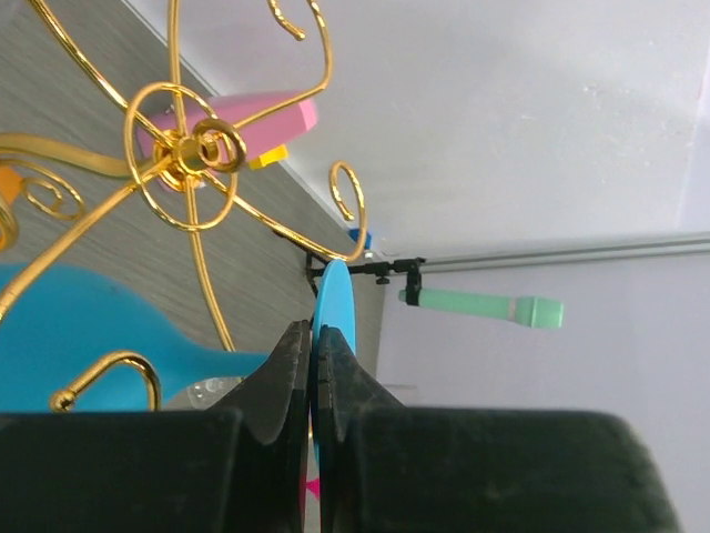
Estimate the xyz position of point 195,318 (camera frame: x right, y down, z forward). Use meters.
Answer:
(-0.204, 0.066, 0.598)

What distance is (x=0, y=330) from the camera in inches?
6.19

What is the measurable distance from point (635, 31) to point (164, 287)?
610 mm

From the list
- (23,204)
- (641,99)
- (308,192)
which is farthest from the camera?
(308,192)

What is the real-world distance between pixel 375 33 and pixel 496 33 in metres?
0.141

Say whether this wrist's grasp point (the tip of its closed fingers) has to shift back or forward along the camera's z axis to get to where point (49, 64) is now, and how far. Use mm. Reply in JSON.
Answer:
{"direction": "forward", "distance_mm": 299}

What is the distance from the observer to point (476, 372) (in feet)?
3.327

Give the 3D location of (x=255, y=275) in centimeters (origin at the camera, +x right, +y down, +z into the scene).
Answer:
(-15.0, 1.4, 71.4)

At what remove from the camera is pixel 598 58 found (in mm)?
590

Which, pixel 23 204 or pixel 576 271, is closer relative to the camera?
pixel 23 204

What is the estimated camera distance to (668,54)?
0.580 m

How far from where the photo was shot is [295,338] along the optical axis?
119mm

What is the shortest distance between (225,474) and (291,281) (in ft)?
2.529

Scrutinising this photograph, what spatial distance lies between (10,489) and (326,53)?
0.623m

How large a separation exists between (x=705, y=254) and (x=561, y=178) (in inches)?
13.73

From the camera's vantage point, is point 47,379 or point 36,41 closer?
point 47,379

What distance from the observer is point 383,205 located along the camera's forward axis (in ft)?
3.085

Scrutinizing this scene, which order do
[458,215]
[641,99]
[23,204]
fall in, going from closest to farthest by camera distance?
[23,204] < [641,99] < [458,215]

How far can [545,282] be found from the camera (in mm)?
1030

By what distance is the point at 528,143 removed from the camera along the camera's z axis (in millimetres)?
738

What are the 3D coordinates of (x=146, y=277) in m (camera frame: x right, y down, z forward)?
(-0.240, 0.012, 0.535)

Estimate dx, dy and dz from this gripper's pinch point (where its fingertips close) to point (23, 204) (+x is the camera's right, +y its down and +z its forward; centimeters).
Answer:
(-29.0, -7.5, 26.7)

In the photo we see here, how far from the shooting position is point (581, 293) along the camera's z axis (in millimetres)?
990

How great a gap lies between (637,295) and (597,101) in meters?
0.455

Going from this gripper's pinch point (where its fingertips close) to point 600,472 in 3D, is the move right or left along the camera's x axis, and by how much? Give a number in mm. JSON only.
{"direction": "right", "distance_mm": 31}

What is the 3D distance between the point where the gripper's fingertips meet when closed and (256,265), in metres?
0.587

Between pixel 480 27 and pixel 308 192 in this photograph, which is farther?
pixel 308 192
